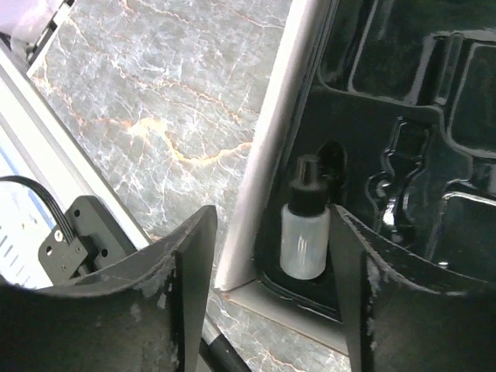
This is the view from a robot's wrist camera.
the black cap measured length - 3 cm
measured distance the black tray near (428, 113) to the black cap near (307, 188) - 6 cm
